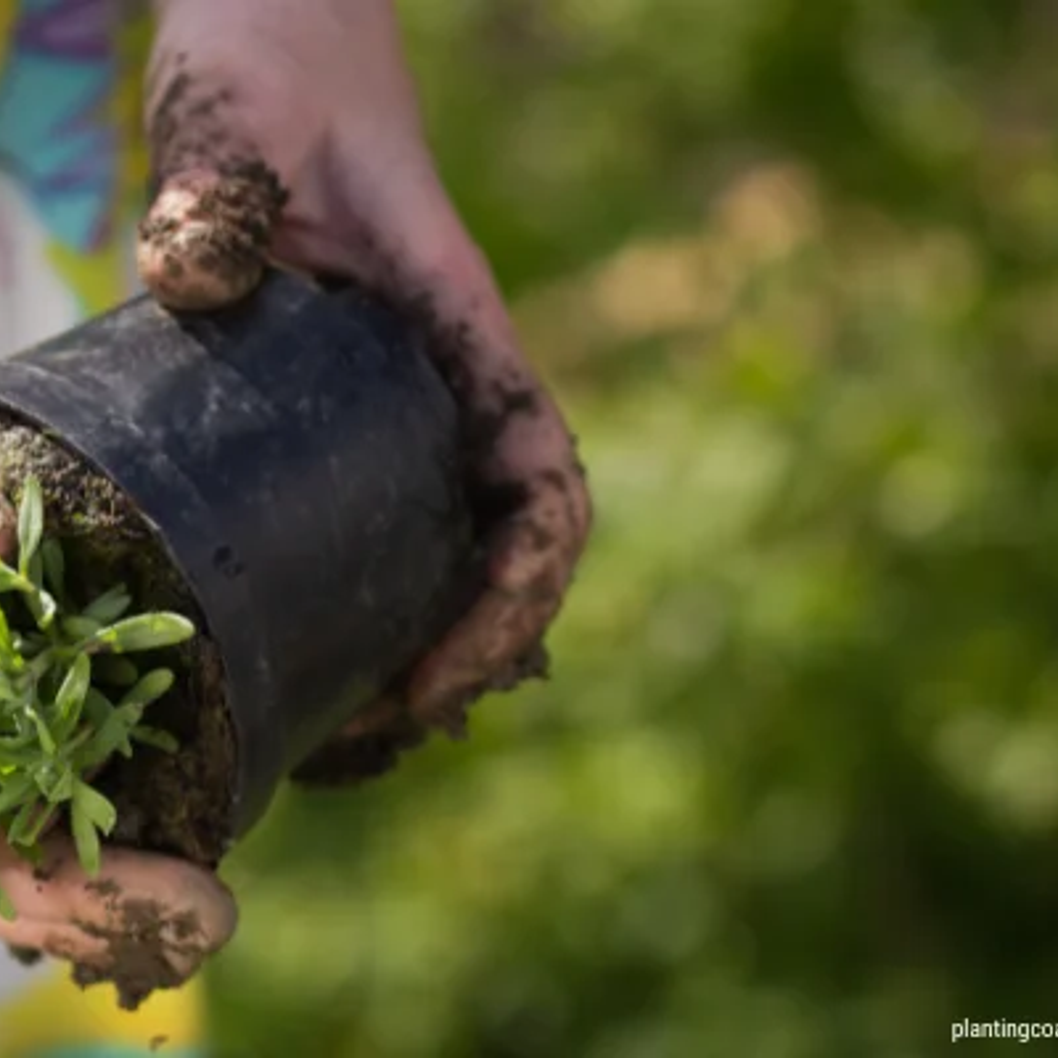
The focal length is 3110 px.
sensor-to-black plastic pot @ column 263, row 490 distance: 22.7 inches
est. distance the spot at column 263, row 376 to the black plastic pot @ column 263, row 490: 1.2 inches
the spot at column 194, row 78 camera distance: 25.7 inches
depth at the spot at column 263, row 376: 23.5 inches
